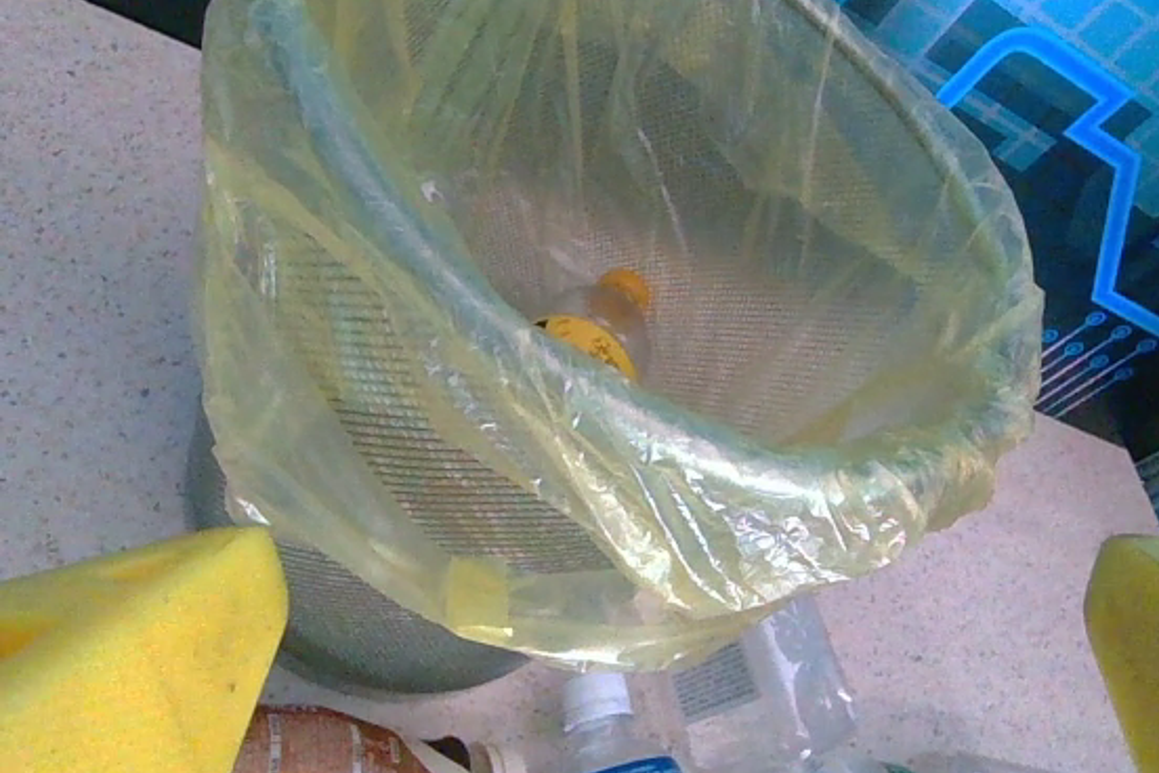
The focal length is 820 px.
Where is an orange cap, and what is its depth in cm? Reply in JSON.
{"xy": [628, 286], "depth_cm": 44.3}
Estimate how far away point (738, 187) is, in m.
0.399
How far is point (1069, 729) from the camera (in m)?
0.577
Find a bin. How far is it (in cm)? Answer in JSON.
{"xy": [633, 192], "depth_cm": 42.2}
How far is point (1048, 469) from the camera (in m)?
0.774
